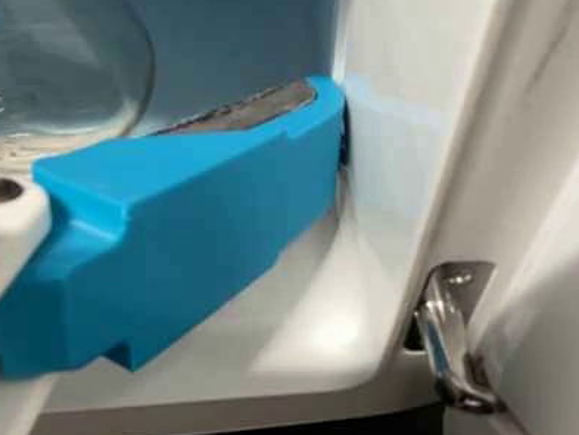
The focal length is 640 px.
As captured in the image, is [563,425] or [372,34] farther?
[372,34]

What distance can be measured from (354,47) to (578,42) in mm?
82

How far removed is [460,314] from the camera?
0.118 m

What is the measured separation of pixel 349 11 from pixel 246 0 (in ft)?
0.285

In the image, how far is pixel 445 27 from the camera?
0.287 feet

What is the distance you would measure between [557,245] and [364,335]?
0.226 ft

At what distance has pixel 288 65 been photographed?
0.207 meters

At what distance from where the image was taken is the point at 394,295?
0.127 metres

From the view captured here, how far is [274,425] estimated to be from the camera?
163mm

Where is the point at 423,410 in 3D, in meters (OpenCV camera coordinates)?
(0.035, 0.051, 0.172)

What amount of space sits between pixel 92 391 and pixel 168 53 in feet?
0.371

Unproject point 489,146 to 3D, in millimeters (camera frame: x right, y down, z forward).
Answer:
(28, -10, 88)

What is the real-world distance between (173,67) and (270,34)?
35 millimetres

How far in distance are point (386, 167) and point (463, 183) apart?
0.032 metres

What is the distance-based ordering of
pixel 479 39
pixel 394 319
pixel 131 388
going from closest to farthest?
pixel 479 39
pixel 394 319
pixel 131 388

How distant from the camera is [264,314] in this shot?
158mm

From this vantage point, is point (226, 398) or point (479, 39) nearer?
point (479, 39)

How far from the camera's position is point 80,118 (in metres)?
0.192

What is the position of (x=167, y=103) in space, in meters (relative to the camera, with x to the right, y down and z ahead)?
(-0.038, -0.035, 0.199)

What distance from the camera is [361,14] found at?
140 mm

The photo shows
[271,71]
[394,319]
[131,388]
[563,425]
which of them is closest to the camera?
[563,425]

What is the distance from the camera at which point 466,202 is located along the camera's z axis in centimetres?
9.8

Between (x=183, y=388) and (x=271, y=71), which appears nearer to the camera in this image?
(x=183, y=388)
